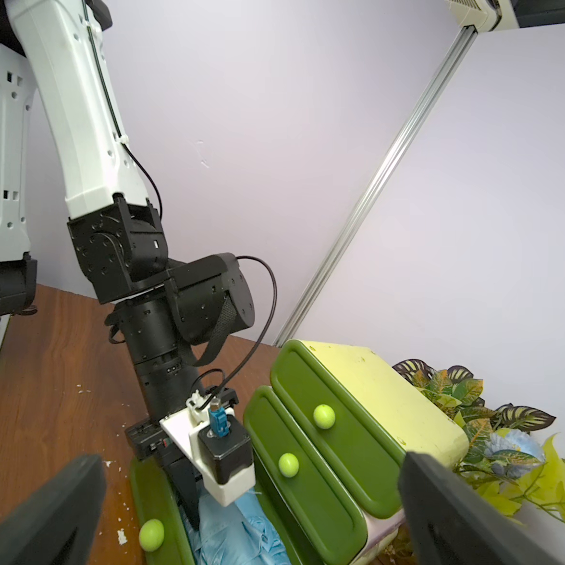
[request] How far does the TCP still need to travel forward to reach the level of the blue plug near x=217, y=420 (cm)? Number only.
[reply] 11
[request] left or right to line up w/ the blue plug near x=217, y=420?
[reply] left
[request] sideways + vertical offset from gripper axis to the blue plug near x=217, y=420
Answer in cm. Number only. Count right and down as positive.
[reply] -2, 10
